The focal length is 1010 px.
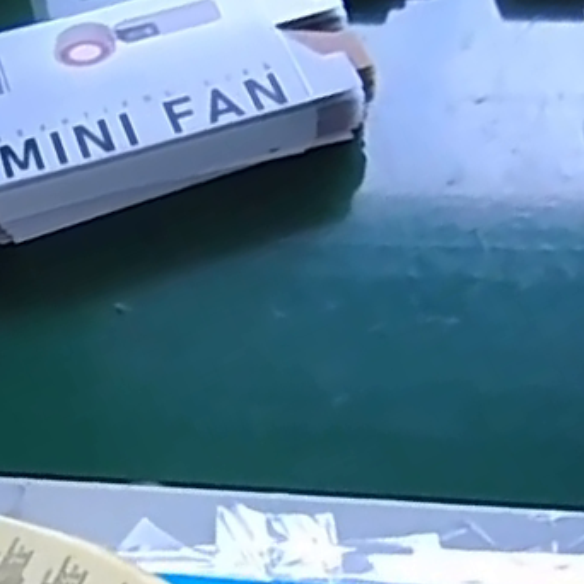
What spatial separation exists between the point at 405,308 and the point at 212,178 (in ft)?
0.396

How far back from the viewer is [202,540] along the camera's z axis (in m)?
0.409

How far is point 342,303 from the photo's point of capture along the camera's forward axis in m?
0.499

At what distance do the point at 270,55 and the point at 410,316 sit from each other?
15.8cm

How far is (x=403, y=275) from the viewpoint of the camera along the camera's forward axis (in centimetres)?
51.3

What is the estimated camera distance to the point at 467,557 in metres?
0.408

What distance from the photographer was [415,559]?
0.403 metres

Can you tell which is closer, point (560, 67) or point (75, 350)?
point (75, 350)

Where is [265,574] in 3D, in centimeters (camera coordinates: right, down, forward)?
(-1.1, 11.1, 39.7)

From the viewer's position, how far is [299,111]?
528 mm

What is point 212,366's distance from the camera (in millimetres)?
478

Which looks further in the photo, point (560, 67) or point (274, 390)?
point (560, 67)

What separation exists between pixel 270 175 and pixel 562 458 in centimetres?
20.6

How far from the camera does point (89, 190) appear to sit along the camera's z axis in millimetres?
504

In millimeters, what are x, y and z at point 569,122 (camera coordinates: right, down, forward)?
(151, -94, 589)

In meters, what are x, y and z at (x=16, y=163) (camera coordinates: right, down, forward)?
(-0.138, -0.065, 0.493)

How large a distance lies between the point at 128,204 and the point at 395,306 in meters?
0.144

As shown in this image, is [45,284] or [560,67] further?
[560,67]

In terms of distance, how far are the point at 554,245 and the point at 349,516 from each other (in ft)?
0.623

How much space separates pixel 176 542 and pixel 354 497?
77 millimetres

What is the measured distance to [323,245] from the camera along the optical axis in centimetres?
52.3
